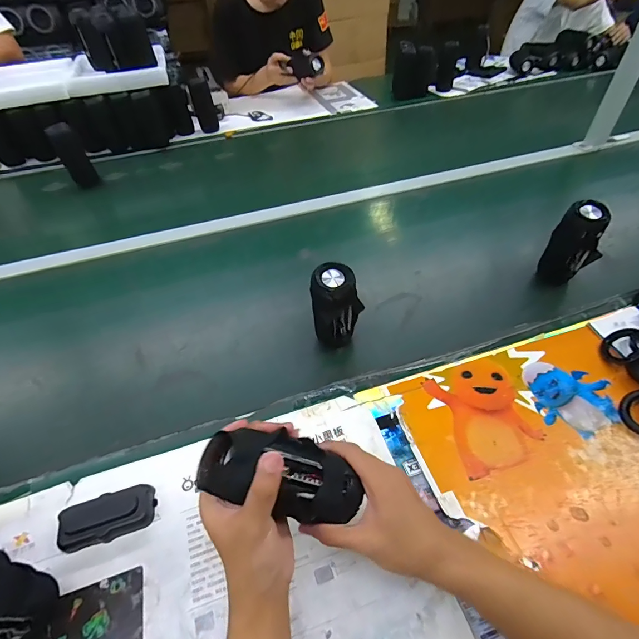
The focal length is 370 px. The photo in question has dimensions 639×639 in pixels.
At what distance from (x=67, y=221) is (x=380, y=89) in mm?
1627

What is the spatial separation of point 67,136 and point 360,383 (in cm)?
104.4

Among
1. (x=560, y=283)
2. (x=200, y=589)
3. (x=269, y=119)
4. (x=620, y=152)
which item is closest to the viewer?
(x=200, y=589)

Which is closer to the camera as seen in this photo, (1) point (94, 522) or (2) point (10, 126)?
(1) point (94, 522)

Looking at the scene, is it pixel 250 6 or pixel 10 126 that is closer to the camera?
pixel 10 126

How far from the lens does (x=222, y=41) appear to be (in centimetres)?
163.1

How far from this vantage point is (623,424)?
507mm

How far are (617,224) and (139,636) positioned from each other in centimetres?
108.3

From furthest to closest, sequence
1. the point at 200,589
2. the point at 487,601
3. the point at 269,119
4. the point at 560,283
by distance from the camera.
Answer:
the point at 269,119, the point at 560,283, the point at 200,589, the point at 487,601

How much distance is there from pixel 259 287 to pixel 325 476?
67.2 cm

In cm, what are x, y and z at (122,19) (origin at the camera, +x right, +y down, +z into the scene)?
(-56.7, -86.2, 106.9)

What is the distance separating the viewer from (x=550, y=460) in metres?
0.485

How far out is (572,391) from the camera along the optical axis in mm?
543

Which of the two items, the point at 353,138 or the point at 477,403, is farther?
the point at 353,138

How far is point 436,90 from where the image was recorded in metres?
1.472

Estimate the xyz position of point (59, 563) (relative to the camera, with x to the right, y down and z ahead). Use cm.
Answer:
(-30.1, 28.2, 42.9)

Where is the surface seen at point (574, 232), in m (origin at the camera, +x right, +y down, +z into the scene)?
(0.436, -0.149, 0.635)

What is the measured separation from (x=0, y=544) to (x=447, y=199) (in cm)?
99.7

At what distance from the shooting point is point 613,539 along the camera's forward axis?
42.4cm

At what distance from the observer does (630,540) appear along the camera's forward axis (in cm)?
42.2

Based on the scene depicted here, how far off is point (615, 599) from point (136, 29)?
1.625 meters

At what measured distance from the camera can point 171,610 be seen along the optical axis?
0.398 metres

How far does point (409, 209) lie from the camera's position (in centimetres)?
89.6
